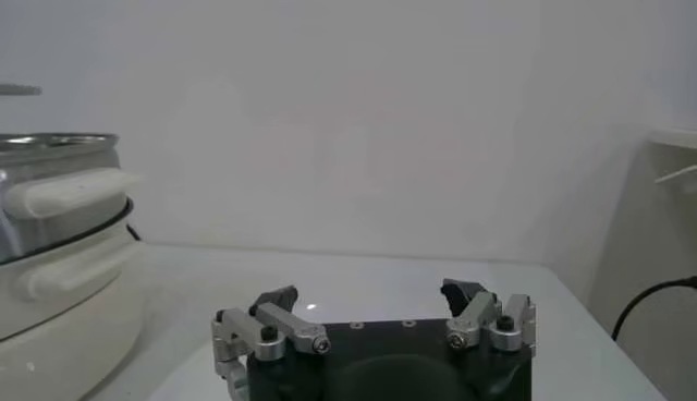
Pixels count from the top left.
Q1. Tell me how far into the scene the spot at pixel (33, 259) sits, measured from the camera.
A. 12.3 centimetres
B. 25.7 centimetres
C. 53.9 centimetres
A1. B

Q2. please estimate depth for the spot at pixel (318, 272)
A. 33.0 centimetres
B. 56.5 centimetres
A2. B

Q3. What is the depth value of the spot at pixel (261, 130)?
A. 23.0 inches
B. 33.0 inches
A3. A

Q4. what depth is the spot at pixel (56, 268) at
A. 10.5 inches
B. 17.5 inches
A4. A

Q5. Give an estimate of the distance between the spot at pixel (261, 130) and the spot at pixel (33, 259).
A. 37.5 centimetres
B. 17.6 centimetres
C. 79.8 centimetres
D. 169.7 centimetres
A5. A

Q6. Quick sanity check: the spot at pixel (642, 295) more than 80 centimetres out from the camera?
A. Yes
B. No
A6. B

